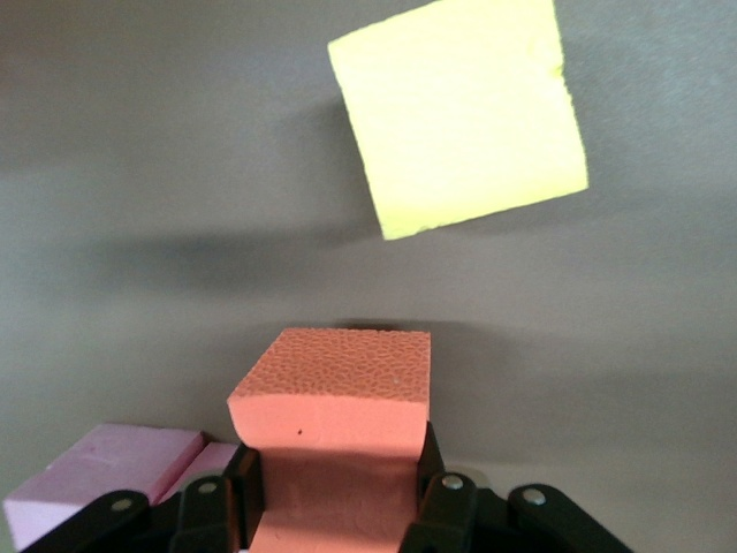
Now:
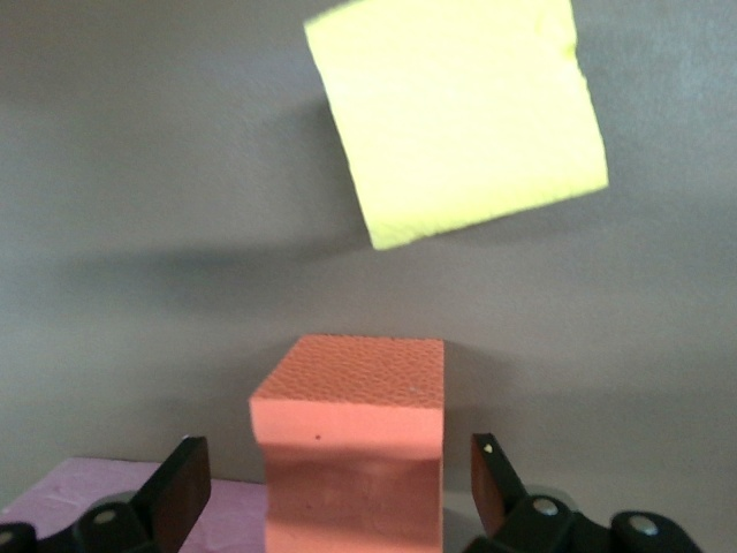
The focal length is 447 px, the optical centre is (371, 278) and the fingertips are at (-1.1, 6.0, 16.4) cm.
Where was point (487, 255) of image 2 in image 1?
[485, 245]
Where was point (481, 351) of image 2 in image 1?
[478, 332]
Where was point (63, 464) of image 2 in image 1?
[96, 429]
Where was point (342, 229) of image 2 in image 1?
[354, 219]
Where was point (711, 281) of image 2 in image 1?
[687, 271]
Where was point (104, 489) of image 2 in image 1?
[133, 451]
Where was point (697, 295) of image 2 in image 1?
[674, 283]
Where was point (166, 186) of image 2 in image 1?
[189, 176]
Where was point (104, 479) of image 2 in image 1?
[133, 443]
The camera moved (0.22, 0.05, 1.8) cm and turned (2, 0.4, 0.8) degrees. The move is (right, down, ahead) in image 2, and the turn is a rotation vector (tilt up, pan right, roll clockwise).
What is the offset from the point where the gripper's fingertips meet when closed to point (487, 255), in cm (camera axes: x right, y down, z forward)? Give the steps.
In image 1: (485, 245)
Lens distortion: small
With the camera's turn undone = (485, 245) rotated by (-2, -0.4, -0.8) degrees = (481, 259)
Shift in x = 481 - 487 = -6 px, too small to triangulate
Depth by eye ≈ 17.3 cm
Right of the camera = (x - centre x) × depth / focal length = (487 - 371) × 17.3 / 447 = 4.5 cm
Down from the camera = (y - centre y) × depth / focal length = (255 - 278) × 17.3 / 447 = -0.9 cm
Offset = (right, down, depth) - fingertips = (4.5, -0.9, 17.3) - (-1.1, 6.0, 16.4) = (5.6, -6.9, 0.9) cm
Between the fingers? no
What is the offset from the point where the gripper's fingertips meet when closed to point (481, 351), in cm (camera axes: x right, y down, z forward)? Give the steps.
In image 1: (478, 332)
Lens distortion: small
With the camera's turn undone = (478, 332) rotated by (-2, -0.4, -0.8) degrees = (476, 346)
Shift in x = 476 - 481 = -5 px, too small to triangulate
Depth by eye ≈ 18.2 cm
Right of the camera = (x - centre x) × depth / focal length = (481 - 371) × 18.2 / 447 = 4.5 cm
Down from the camera = (y - centre y) × depth / focal length = (351 - 278) × 18.2 / 447 = 3.0 cm
Offset = (right, down, depth) - fingertips = (4.5, 3.0, 18.2) - (-1.1, 6.0, 16.4) = (5.6, -3.0, 1.8) cm
Between the fingers? no
